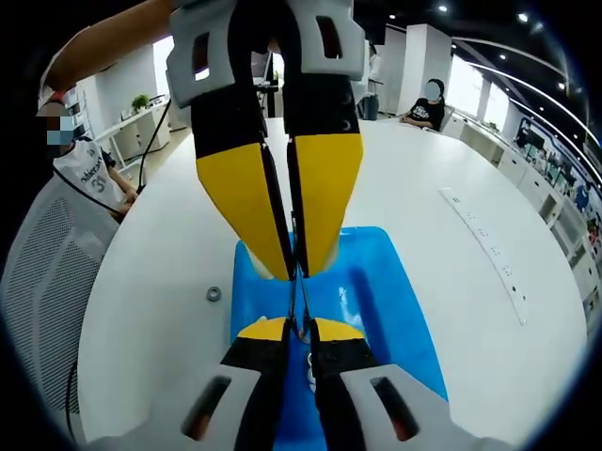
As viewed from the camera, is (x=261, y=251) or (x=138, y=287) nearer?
(x=261, y=251)

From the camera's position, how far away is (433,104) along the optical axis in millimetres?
1406

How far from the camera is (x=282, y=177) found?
31.0cm

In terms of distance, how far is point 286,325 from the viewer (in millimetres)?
92

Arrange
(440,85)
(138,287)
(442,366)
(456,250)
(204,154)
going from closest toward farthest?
(204,154) < (442,366) < (138,287) < (456,250) < (440,85)

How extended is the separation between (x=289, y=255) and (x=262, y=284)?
0.115 meters

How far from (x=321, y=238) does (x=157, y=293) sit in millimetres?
194

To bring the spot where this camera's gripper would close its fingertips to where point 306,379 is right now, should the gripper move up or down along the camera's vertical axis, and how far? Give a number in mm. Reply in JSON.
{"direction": "down", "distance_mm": 50}

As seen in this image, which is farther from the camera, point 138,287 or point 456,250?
point 456,250

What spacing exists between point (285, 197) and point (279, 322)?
0.657ft

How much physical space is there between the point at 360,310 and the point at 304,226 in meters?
0.131

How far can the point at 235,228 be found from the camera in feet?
0.197

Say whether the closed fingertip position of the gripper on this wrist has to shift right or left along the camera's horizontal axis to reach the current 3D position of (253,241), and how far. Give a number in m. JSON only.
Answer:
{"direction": "left", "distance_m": 0.020}

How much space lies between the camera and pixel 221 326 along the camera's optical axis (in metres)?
0.147

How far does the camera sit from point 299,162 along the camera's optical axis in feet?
0.182

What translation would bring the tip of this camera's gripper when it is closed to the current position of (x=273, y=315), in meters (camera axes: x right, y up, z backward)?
(-0.029, -0.011, -0.031)

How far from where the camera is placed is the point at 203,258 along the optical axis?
0.643ft

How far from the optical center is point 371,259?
0.562 ft

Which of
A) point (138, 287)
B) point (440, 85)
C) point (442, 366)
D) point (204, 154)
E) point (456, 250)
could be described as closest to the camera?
point (204, 154)

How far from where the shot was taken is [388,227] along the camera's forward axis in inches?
9.34

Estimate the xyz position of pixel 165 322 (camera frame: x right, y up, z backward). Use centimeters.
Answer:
(-13.0, -8.8, -14.0)

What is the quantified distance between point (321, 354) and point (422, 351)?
7.9 centimetres

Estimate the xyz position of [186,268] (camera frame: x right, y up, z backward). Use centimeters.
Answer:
(-12.4, -4.1, -18.5)

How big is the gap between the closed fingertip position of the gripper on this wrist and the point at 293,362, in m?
0.041

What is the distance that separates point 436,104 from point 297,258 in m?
2.290

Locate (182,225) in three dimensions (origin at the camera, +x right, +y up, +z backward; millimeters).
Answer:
(-158, 5, -230)
